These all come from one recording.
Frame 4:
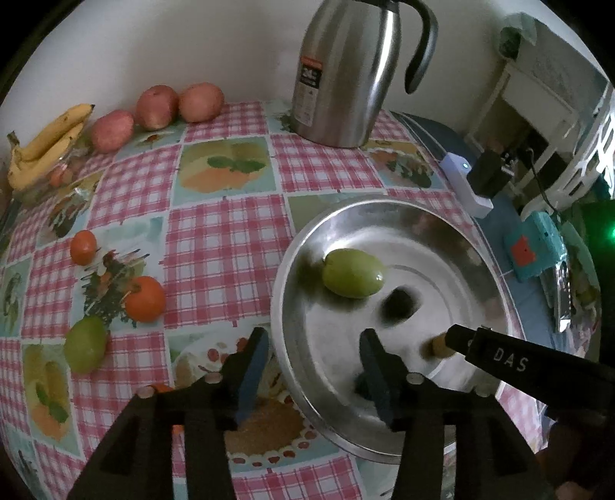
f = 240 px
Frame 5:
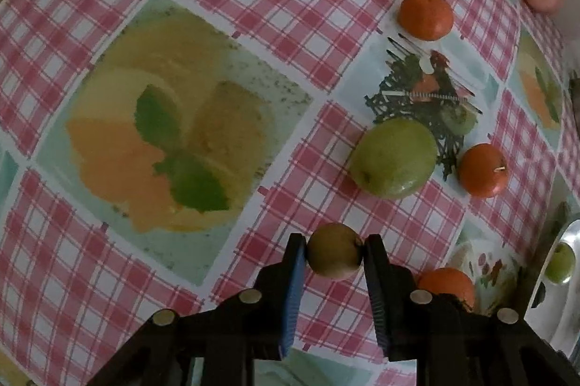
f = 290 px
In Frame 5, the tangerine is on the right.
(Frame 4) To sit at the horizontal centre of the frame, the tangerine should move right.
